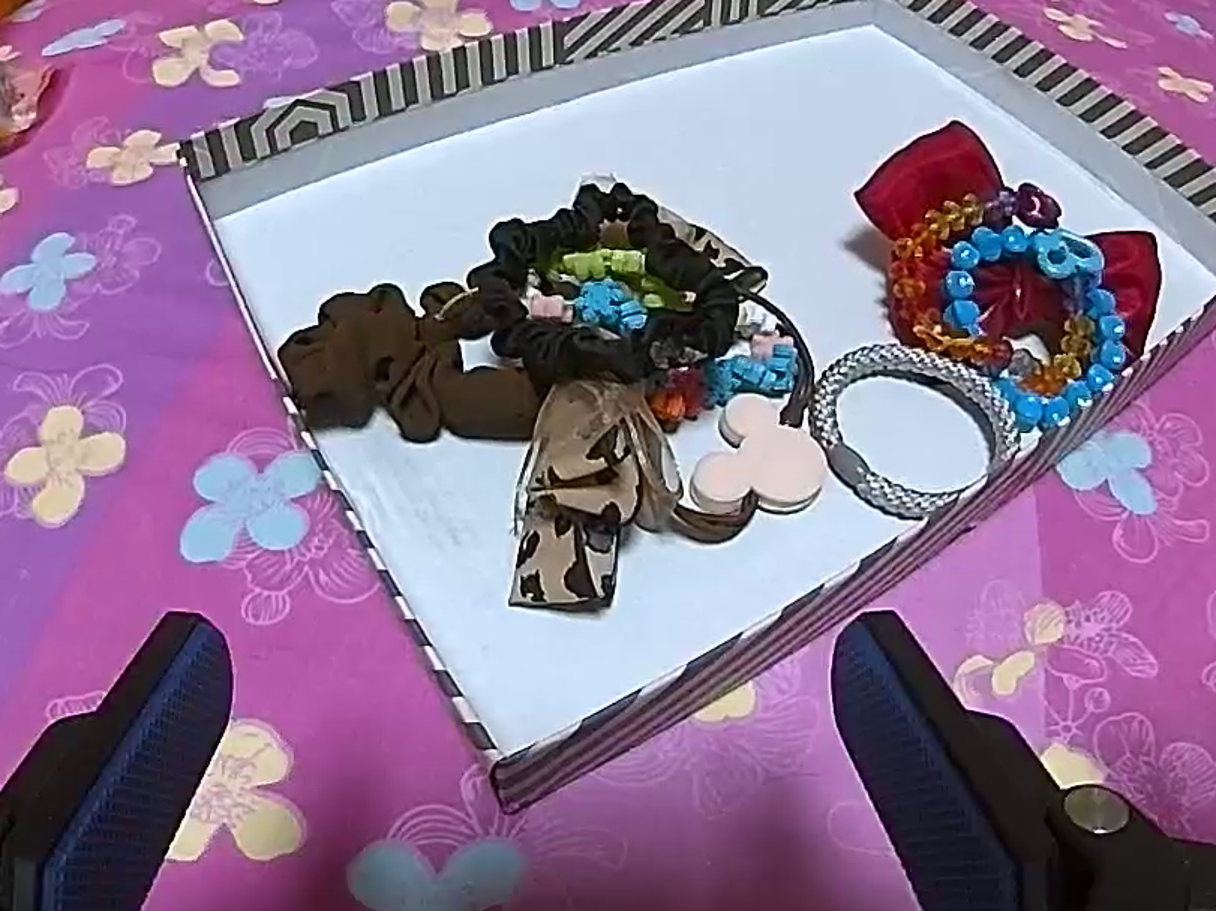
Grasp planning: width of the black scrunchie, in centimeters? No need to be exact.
Roughly 6 centimetres.

